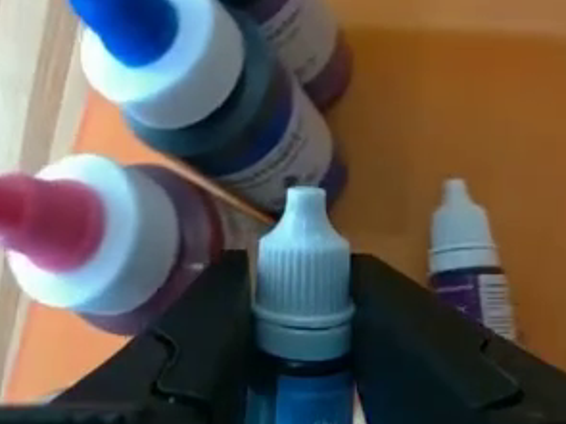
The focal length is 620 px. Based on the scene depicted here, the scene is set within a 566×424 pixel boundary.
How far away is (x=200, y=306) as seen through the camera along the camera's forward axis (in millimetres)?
82

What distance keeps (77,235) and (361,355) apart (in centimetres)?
4.9

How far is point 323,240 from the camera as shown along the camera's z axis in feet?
0.309

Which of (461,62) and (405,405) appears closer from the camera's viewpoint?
(405,405)

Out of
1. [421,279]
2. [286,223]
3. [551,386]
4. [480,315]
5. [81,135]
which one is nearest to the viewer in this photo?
[551,386]

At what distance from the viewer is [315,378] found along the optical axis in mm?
93

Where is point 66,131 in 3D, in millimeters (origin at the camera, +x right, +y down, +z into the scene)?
(-84, -31, 234)

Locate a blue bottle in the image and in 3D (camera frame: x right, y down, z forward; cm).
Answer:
(304,346), at (0.3, 2.0, 9.3)

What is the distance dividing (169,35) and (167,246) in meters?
0.037

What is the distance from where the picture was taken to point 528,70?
7.30 inches

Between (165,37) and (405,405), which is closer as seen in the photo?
(405,405)

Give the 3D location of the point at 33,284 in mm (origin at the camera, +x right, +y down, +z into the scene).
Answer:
(-42, 12, 103)

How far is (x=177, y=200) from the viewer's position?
11.9cm

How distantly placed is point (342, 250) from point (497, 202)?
0.100m

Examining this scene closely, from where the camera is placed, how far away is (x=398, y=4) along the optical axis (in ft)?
0.666

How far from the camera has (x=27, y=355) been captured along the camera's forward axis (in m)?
0.215

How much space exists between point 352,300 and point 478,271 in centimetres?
7.0

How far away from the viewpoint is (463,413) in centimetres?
6.6
